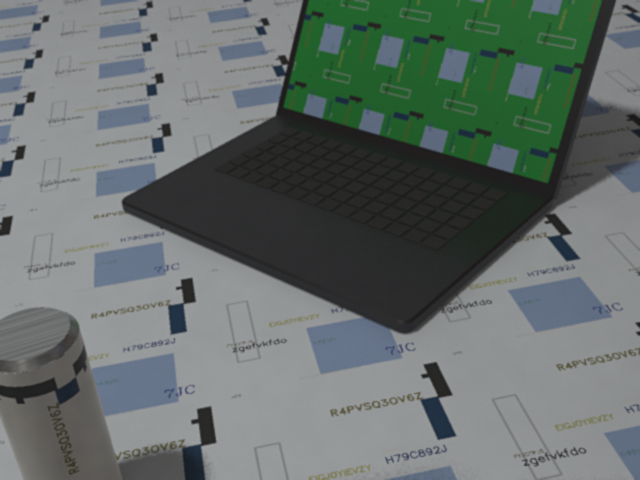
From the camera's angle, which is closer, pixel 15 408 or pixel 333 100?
pixel 15 408

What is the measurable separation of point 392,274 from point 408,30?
29.2cm

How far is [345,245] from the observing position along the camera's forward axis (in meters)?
0.742

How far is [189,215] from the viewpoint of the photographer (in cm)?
80.4

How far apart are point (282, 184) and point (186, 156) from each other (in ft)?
0.479

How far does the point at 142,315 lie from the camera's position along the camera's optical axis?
0.701 metres

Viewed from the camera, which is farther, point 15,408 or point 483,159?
point 483,159

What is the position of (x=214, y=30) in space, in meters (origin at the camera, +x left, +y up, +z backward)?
(0.151, 0.299, -1.266)

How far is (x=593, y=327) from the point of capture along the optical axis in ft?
2.118

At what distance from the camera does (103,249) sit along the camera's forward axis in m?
0.789

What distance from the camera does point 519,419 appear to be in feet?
1.881

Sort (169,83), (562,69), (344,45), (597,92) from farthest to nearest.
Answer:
(169,83)
(597,92)
(344,45)
(562,69)

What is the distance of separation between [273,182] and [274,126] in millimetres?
127

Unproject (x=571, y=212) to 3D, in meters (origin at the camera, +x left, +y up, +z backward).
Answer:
(-0.221, 0.024, -0.781)

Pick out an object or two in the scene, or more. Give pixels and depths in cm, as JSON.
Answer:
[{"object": "laptop", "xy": [396, 149], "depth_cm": 88.2}]

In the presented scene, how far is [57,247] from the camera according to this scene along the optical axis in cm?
79.8

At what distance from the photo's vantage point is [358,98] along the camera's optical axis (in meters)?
0.909

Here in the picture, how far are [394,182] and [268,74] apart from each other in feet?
1.149
